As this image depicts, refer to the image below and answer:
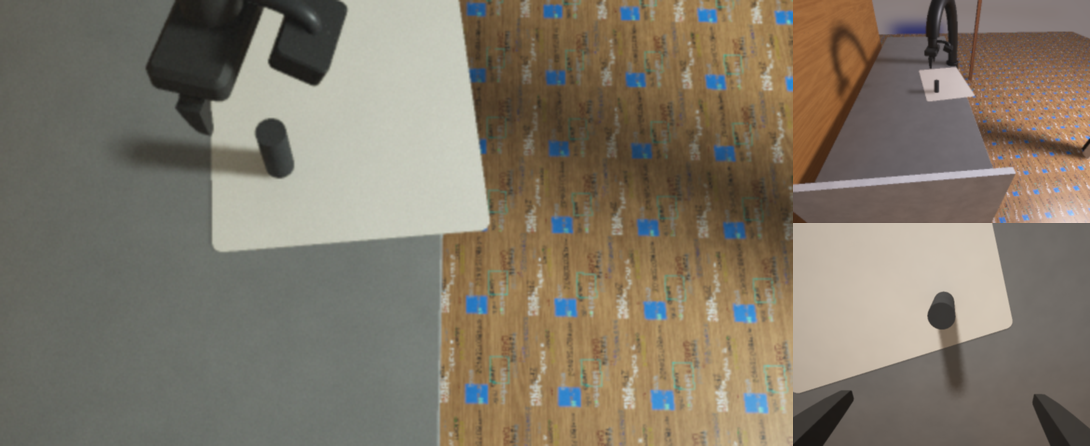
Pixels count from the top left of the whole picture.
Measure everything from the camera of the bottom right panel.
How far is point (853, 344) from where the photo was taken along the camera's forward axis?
0.27 metres

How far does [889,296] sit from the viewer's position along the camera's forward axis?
24.2 centimetres

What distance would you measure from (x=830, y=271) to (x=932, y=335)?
153 millimetres

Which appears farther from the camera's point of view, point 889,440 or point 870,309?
point 889,440

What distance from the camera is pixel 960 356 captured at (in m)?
0.27

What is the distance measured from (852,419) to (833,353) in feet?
0.46

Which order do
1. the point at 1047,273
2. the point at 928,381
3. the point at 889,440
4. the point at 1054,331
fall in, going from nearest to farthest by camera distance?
the point at 1047,273
the point at 1054,331
the point at 928,381
the point at 889,440

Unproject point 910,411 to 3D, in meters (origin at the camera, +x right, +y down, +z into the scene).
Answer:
(-0.056, 0.142, 0.323)

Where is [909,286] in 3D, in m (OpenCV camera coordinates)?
(-0.041, -0.064, 0.235)

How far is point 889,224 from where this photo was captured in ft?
0.69

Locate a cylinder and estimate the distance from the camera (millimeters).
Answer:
(942, 311), 175 millimeters

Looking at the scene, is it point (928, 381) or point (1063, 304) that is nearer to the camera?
point (1063, 304)

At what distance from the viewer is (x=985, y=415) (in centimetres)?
32.0

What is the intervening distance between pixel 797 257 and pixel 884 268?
10.5cm

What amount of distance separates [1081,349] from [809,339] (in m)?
0.42

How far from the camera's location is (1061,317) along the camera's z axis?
9.39 inches

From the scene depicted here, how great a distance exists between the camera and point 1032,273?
0.22 m

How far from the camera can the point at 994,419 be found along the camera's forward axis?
1.059 ft
